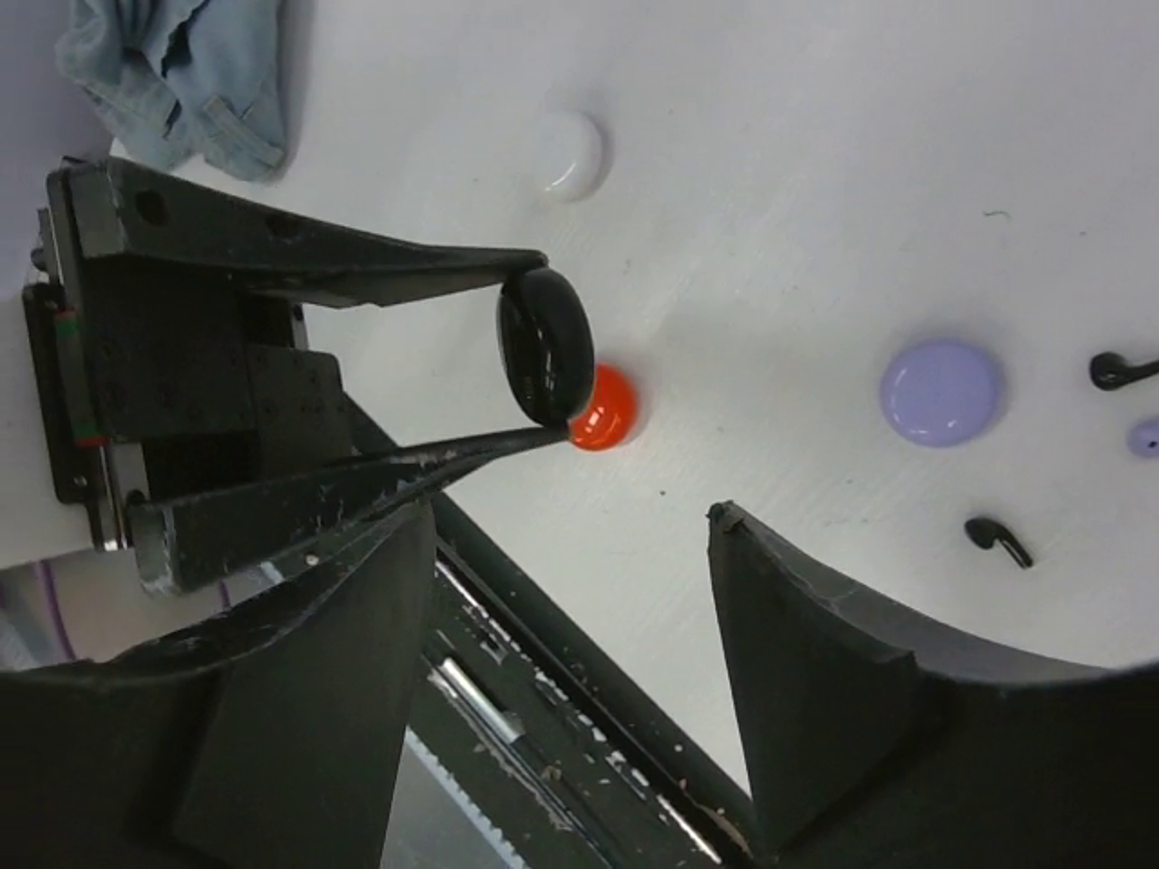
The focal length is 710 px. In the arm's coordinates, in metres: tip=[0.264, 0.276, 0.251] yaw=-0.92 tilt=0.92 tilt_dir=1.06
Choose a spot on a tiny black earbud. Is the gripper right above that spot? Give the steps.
Tiny black earbud: at (984, 533)
Spot straight below the gripper: (791, 439)
Gap right in the image ≈ 0.089 m
Gap up in the image ≈ -0.039 m
Image right, in the arm's axes = (cos(yaw), sin(yaw)) = (cos(-0.92), sin(-0.92)) = (0.606, -0.796)
Image up, in the arm's axes = (-sin(yaw), cos(yaw)) = (0.796, 0.606)
Move = gap right × image right + gap up × image up = 0.089 × (0.606, -0.796) + (-0.039) × (0.796, 0.606) = (0.023, -0.094) m
Goal = tip + move = (0.264, 0.276) + (0.023, -0.094) = (0.287, 0.182) m
Distance to move = √(0.023² + (-0.094)²) = 0.097 m
Lined up (within 0.02 m)? 0.097 ≥ 0.02, so no
